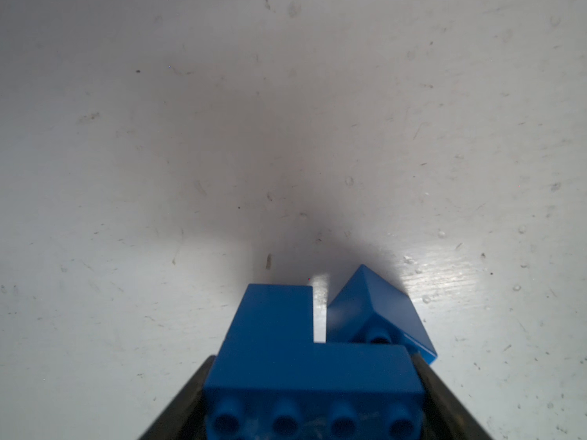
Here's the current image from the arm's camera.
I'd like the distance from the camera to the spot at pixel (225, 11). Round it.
11cm
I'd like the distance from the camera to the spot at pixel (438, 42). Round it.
10cm
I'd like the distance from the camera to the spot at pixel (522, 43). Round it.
10cm
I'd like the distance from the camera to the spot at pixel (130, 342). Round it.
16cm
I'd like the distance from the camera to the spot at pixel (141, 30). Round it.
12cm
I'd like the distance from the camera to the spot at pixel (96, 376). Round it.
18cm
